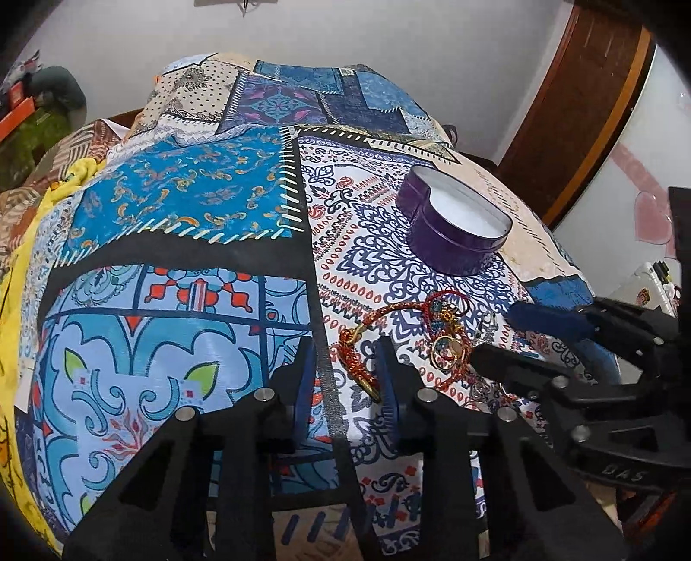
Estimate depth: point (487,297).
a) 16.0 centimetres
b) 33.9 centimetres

a) 16.0 centimetres

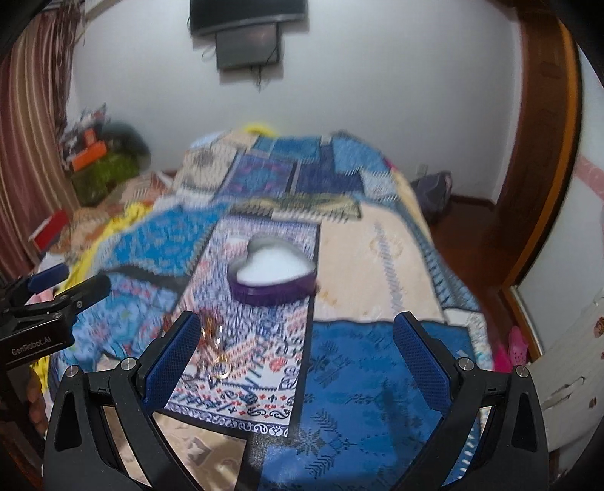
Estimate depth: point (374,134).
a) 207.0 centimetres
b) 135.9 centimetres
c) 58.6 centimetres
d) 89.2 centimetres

b) 135.9 centimetres

